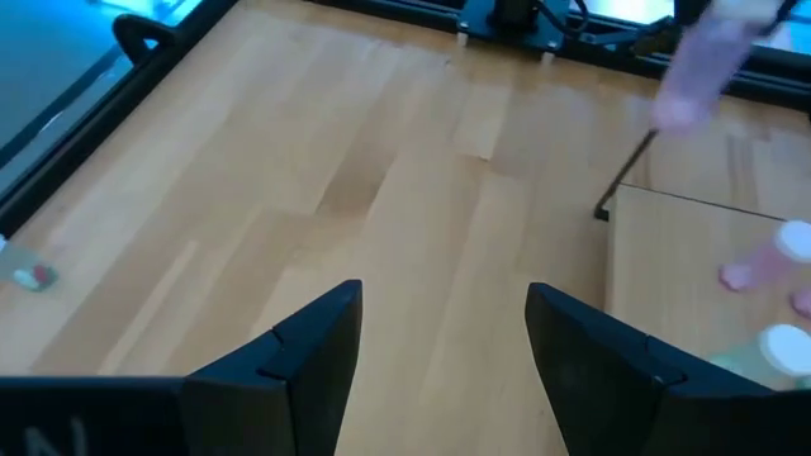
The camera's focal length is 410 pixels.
Is the white cap located at <783, 340> in the direction the gripper goes when it moves left in the camera image?
no
Which way could the bottle located at <23, 267> slide in the image and risk hitting the white cap located at <783, 340>, right or left?
right
